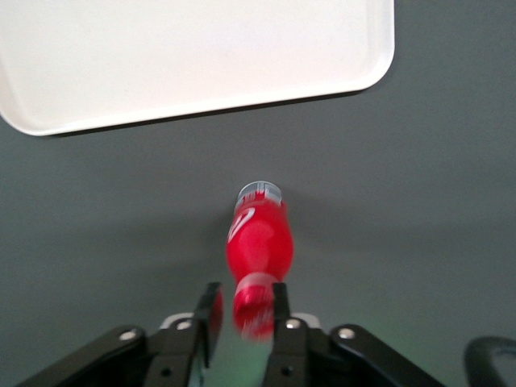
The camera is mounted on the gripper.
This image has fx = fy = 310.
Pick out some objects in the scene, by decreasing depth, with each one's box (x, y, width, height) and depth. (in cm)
- white tray: [0, 0, 394, 135], 29.3 cm
- red bottle: [226, 181, 67, 159], 20.8 cm

